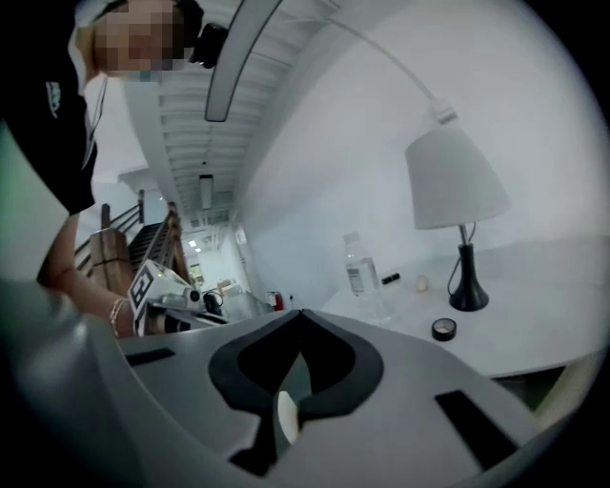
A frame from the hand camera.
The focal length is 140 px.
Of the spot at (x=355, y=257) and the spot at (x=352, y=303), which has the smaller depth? The spot at (x=355, y=257)
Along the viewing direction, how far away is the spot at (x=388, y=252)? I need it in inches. 27.0 inches
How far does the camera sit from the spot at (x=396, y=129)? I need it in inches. 19.6 inches
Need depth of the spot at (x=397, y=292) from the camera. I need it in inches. 15.9 inches
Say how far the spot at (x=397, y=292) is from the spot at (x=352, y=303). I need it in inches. 6.1 inches
